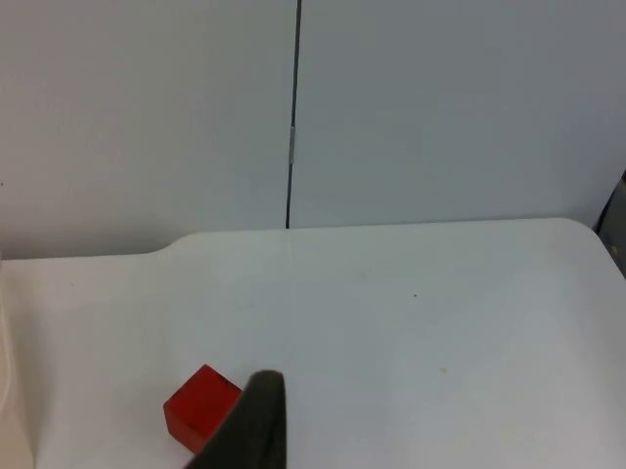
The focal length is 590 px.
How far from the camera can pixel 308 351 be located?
584 mm

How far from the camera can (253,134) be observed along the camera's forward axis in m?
0.588

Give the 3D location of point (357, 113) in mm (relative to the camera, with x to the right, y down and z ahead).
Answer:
(45, -136, 587)

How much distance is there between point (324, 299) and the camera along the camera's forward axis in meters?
0.634

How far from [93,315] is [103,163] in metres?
0.151

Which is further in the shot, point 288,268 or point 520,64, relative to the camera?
point 288,268

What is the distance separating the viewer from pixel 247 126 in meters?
0.581

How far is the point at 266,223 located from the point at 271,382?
1.902ft

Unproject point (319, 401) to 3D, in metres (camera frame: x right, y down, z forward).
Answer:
(0.007, 0.137, 0.545)

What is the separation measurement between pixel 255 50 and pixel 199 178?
0.511ft

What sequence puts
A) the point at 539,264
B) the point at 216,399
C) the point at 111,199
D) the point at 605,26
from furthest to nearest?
the point at 539,264
the point at 111,199
the point at 605,26
the point at 216,399

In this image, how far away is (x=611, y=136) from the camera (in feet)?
2.161

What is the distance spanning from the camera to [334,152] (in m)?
0.620

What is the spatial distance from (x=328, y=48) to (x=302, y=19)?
0.036 m

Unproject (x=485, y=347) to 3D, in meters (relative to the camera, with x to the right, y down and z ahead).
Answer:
(0.175, 0.097, 0.603)

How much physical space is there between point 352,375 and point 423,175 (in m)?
0.240

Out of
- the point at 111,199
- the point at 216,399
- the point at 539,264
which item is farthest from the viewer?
the point at 539,264

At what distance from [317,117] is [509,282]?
0.286m

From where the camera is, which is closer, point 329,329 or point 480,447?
point 480,447

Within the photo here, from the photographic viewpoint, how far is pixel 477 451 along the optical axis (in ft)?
1.707

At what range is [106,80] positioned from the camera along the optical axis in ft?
1.730

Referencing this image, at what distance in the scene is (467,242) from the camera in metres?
0.712

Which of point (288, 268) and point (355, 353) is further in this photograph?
point (288, 268)
